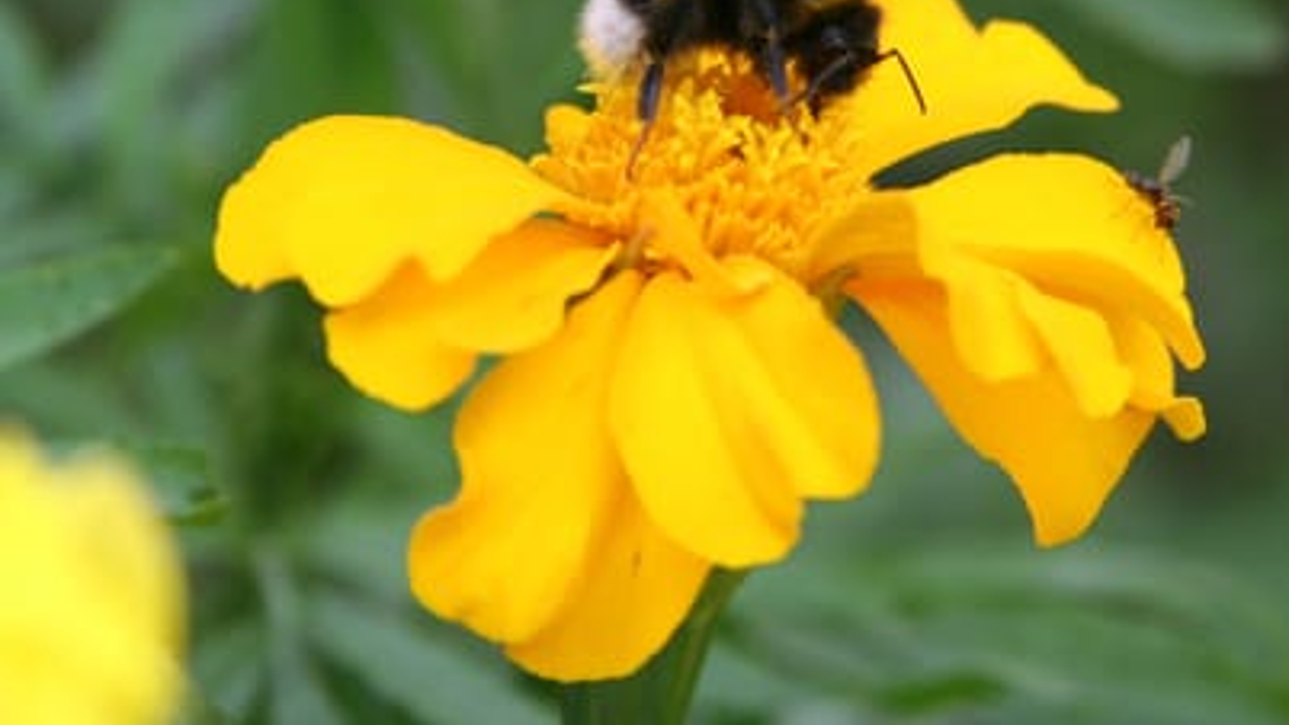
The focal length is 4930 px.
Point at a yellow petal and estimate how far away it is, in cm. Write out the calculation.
Location: (530, 482)
Edges: (476, 630), (617, 274)
Size in the image = √((617 - 476)² + (630 - 274)²) = 383 px
Physical size ≈ 2.0 cm
Distance from the camera = focal length × physical size / size in the image = 4930 × 2.0 / 383 = 25.7 cm
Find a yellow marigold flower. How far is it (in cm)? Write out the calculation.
Location: (726, 319)
Edges: (331, 357), (1178, 261)
Size in the image = √((1178 - 331)² + (357 - 261)²) = 852 px
Physical size ≈ 4.5 cm
Distance from the camera = focal length × physical size / size in the image = 4930 × 4.5 / 852 = 26.0 cm
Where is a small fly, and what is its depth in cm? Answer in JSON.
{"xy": [1165, 184], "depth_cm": 28.7}
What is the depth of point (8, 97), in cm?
35.7
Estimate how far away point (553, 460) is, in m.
0.256
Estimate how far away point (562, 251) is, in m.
0.267
